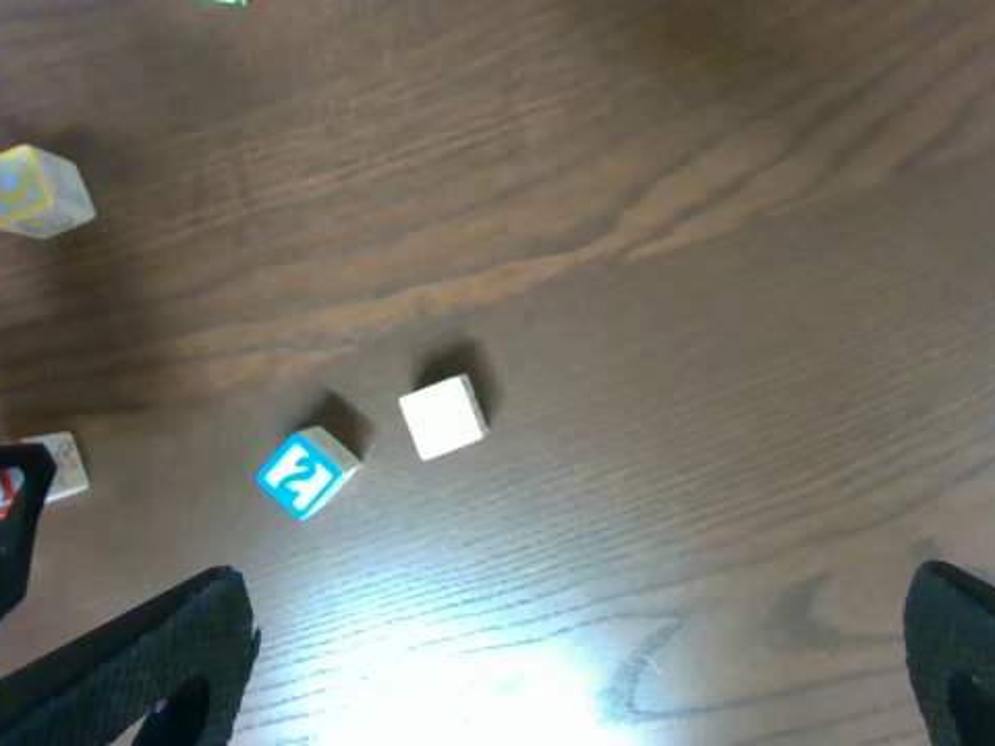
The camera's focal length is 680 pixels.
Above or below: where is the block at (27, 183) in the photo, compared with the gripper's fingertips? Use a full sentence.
The block at (27, 183) appears above the gripper's fingertips in the photo.
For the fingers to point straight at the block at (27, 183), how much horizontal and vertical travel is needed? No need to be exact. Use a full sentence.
Move the gripper 243 millimeters to the left and 24 millimeters up.
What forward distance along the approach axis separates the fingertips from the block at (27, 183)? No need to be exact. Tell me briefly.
232 millimeters.
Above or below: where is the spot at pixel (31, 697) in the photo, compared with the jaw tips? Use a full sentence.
In the photo, the spot at pixel (31, 697) is below the jaw tips.
